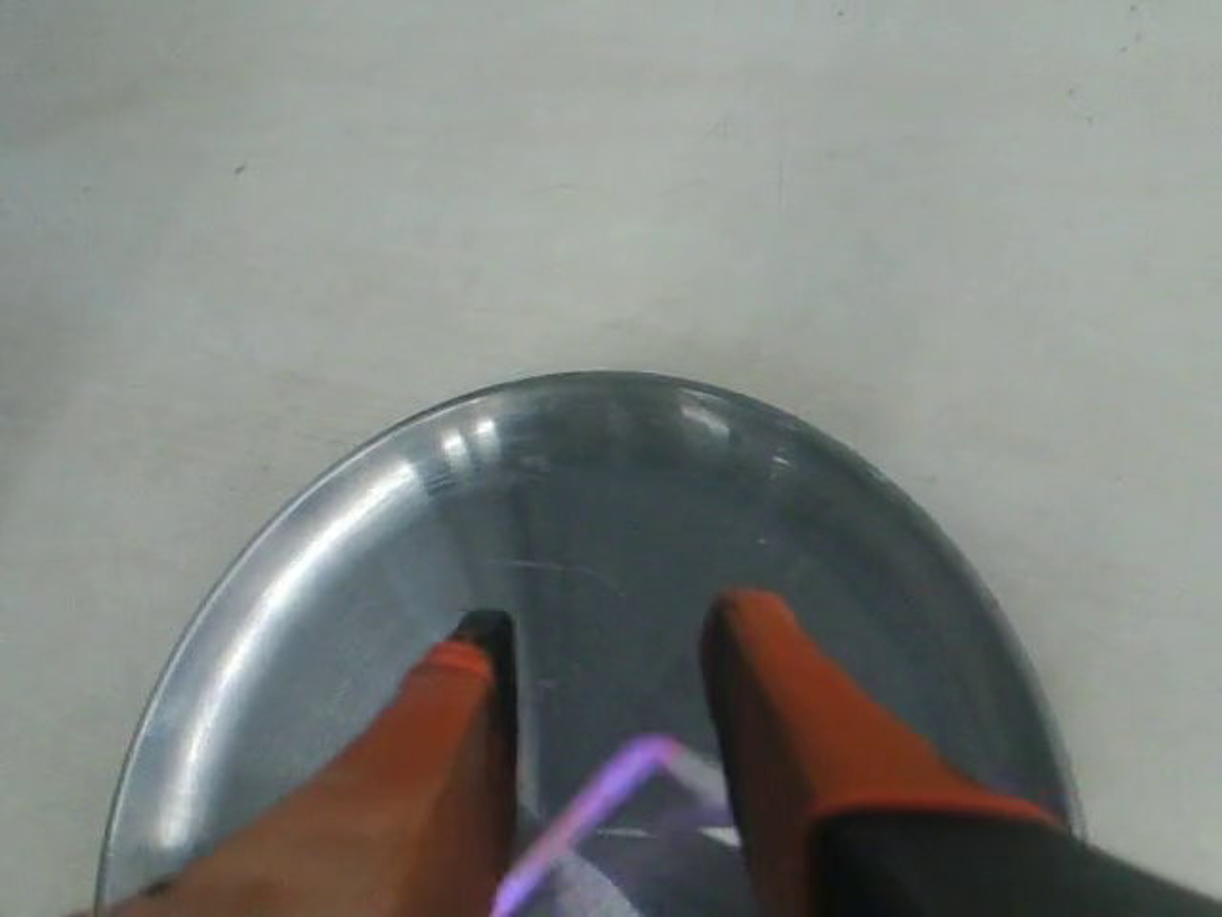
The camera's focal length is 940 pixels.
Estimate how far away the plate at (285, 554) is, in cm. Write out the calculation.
Physical size ~ 12.0 cm
Opposite edges: (538, 377), (579, 782)
Size in the image = sqrt((579 - 538)**2 + (782 - 377)**2) = 407 px
Distance from the camera = focal length * physical size / size in the image = 940 * 12.0 / 407 = 27.7 cm
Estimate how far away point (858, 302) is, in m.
0.31
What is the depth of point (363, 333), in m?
0.36
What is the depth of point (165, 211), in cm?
41.6
